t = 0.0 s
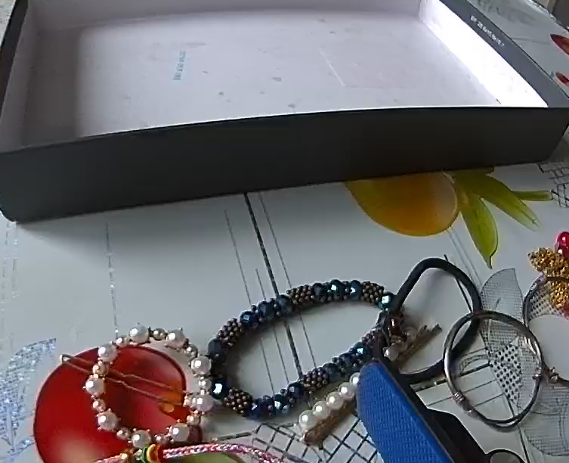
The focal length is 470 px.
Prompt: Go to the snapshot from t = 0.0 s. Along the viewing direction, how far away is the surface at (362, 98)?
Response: 0.247 metres

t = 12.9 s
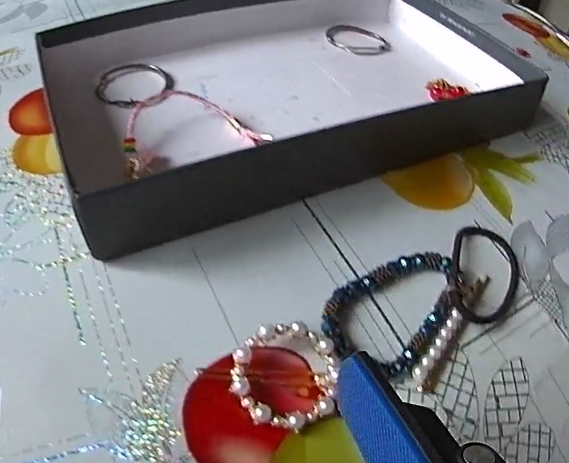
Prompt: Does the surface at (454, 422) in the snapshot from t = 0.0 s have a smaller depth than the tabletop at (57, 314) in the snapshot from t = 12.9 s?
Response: yes

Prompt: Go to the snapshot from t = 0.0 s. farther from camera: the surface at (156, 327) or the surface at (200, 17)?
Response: the surface at (200, 17)

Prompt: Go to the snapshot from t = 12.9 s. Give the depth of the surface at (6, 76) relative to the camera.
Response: 0.284 metres

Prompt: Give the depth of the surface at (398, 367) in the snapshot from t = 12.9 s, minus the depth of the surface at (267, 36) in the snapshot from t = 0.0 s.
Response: -0.109 metres

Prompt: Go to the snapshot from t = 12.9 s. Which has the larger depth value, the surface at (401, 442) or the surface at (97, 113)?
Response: the surface at (97, 113)

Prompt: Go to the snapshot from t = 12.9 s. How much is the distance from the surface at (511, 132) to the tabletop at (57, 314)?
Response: 0.287 metres

